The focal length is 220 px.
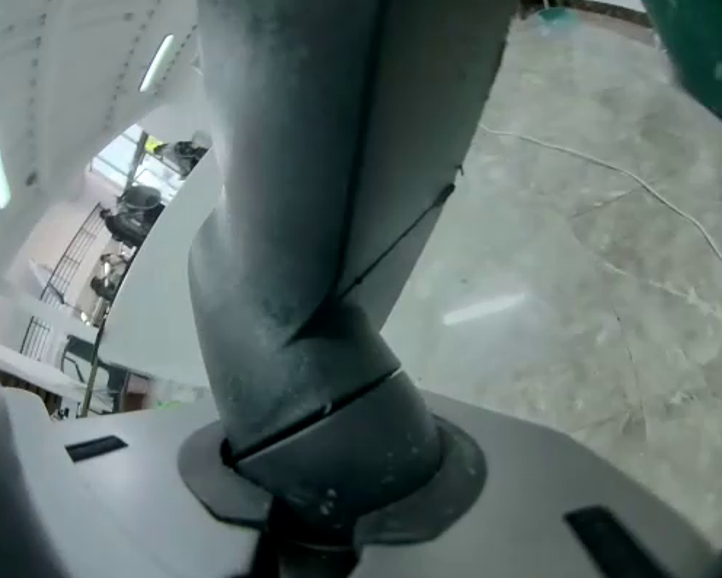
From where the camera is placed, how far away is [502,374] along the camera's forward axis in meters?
0.393

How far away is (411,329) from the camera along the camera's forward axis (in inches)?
21.44

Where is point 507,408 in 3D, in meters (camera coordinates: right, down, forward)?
(0.283, 0.229, 0.363)

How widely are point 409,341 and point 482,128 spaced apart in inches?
30.50

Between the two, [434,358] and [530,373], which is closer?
[530,373]

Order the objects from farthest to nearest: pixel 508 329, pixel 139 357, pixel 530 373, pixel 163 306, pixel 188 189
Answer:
pixel 188 189 → pixel 163 306 → pixel 139 357 → pixel 508 329 → pixel 530 373

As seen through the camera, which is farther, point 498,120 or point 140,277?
point 498,120

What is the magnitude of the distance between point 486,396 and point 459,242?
37.2 centimetres

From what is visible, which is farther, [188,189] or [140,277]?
[188,189]

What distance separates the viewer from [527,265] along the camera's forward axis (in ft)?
1.428

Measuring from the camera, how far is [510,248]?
0.472m

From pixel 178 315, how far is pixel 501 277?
0.969m

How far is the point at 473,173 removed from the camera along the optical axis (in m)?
0.602

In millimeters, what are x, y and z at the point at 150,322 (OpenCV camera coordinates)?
(-672, 121, 530)

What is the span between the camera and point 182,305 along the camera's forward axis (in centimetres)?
64.1

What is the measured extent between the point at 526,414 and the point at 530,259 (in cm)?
31.8

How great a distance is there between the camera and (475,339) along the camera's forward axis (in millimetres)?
451

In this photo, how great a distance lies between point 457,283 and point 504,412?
0.299 m

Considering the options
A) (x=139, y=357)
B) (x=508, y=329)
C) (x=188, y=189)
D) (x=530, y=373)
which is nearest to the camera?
(x=530, y=373)

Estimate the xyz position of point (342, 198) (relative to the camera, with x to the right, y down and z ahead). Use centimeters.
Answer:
(-0.4, -2.2, 5.0)

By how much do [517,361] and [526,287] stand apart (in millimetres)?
156

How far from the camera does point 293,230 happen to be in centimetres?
5.4

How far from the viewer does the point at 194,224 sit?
2.431ft
